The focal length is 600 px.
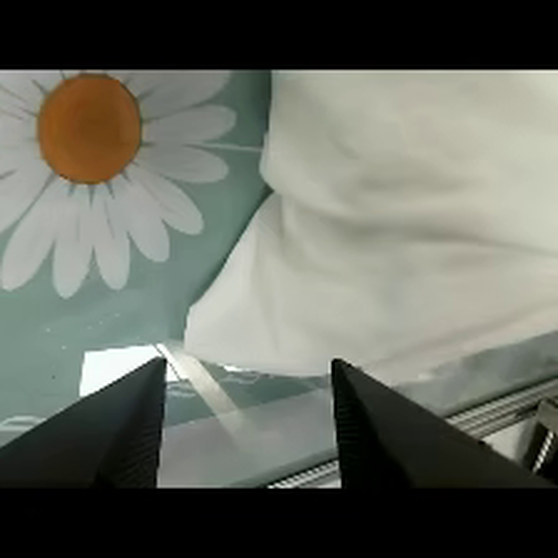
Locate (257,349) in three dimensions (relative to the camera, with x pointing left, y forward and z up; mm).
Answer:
(1, 284, -29)

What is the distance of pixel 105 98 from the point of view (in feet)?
0.685

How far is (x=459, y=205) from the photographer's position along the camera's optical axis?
0.353 meters

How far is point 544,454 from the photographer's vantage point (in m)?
0.599

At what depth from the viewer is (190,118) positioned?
0.232 m

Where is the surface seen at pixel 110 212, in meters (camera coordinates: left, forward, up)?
(0.056, 0.223, 0.028)

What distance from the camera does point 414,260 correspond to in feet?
1.134

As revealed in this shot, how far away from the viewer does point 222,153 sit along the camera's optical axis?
0.246 metres

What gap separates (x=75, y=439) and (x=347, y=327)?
0.256 m

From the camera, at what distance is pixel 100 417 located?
87 millimetres

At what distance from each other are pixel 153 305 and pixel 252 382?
7.8 centimetres

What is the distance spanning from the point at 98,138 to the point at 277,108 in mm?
82

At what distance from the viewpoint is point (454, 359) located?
0.424 metres

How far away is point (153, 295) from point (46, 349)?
0.154 feet

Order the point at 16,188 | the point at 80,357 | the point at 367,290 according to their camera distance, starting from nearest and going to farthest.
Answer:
the point at 16,188 → the point at 80,357 → the point at 367,290

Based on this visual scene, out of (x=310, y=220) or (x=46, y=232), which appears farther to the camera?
(x=310, y=220)

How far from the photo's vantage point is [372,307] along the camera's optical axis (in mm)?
336

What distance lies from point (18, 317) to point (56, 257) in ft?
0.082

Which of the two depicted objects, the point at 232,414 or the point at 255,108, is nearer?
the point at 255,108

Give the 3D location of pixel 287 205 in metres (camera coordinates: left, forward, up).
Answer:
(-0.013, 0.274, 0.038)

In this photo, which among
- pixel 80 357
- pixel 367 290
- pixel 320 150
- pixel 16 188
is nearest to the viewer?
pixel 16 188

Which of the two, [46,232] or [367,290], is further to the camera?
[367,290]

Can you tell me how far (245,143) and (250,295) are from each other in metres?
0.067
